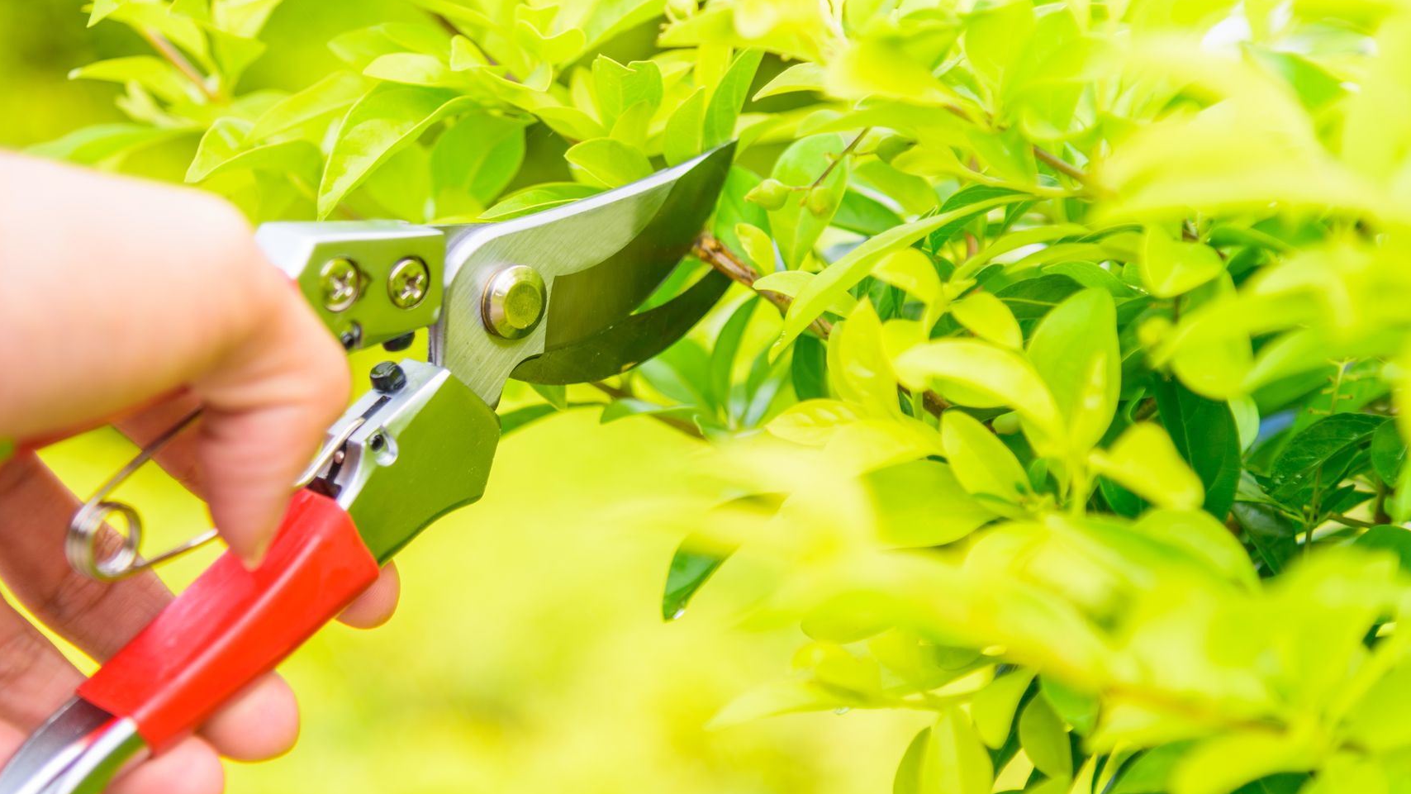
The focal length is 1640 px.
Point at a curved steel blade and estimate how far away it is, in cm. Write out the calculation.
Location: (575, 271)
Opposite edges: (429, 357), (730, 162)
Size in the image = sqrt((730 - 429)**2 + (357 - 162)**2) = 359 px
Physical size ~ 8.0 cm
Depth = focal length * physical size / size in the image = 1640 * 8.0 / 359 = 36.5 cm
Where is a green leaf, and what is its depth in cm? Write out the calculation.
Location: (867, 263)
Opposite edges: (780, 332), (1023, 195)
Size in the image = sqrt((1023 - 780)**2 + (332 - 195)**2) = 279 px
Physical size ~ 5.2 cm
Depth = focal length * physical size / size in the image = 1640 * 5.2 / 279 = 30.6 cm
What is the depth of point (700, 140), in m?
0.37
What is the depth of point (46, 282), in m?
0.27
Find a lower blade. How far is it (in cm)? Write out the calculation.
Location: (626, 339)
Opposite edges: (512, 377), (730, 284)
Size in the image = sqrt((730 - 512)**2 + (377 - 284)**2) = 237 px
Physical size ~ 5.7 cm
Depth = focal length * physical size / size in the image = 1640 * 5.7 / 237 = 39.4 cm
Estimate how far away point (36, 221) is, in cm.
27.0
